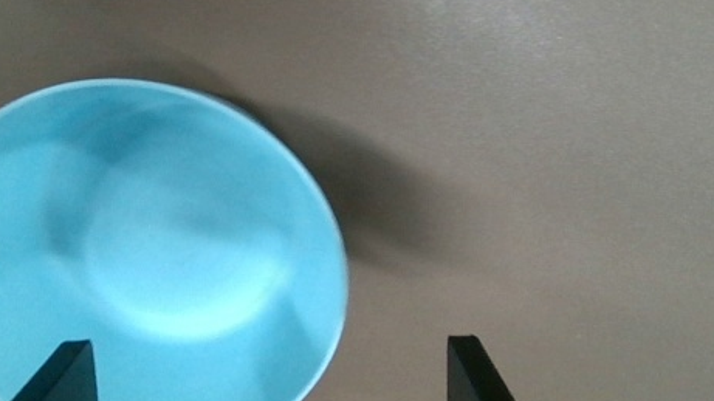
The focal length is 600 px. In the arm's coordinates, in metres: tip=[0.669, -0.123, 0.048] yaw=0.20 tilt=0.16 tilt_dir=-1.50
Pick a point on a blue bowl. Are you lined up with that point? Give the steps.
Blue bowl: at (130, 260)
Spot straight below the gripper: (282, 272)
Gap right in the picture ≈ -0.055 m
Gap up in the picture ≈ 0.002 m
Picture right, in the arm's axes = (cos(yaw), sin(yaw)) = (cos(0.20), sin(0.20)) = (0.980, 0.199)
Picture up, in the arm's axes = (-sin(yaw), cos(yaw)) = (-0.199, 0.980)
Move = gap right * picture right + gap up * picture up = -0.055 * (0.980, 0.199) + 0.002 * (-0.199, 0.980) = (-0.054, -0.009) m
New position = tip + move = (0.669, -0.123) + (-0.054, -0.009) = (0.615, -0.132) m
Length of the move = sqrt((-0.054)^2 + (-0.009)^2) = 0.055 m
Lined up (within 0.02 m)? 0.055 >= 0.02, so no
